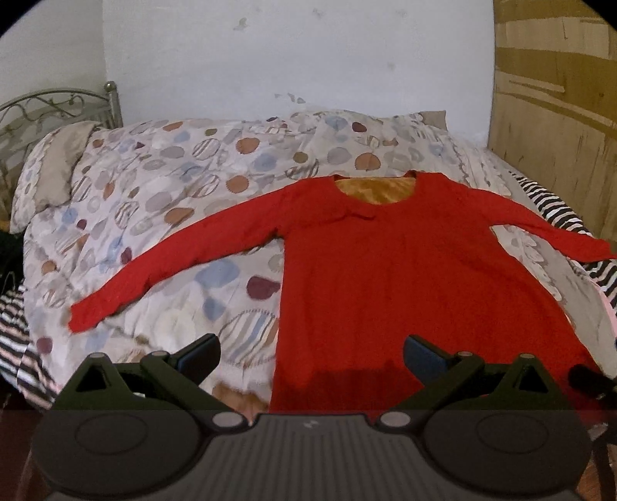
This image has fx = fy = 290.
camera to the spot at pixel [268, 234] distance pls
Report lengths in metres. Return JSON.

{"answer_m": 0.457}

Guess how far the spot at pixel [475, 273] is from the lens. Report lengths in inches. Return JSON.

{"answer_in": 13.9}

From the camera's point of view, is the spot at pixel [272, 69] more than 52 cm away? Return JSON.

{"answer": true}

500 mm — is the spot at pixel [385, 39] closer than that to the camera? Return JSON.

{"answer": false}

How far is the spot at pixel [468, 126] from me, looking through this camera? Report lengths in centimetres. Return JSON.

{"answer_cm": 131.7}

